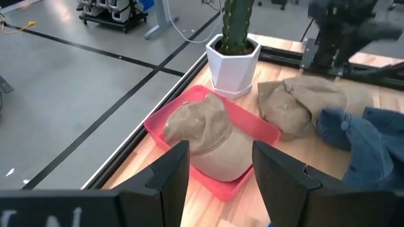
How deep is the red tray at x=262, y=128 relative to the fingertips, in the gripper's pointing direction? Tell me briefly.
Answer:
Looks like 13.1 inches.
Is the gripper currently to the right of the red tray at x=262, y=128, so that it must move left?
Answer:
No.
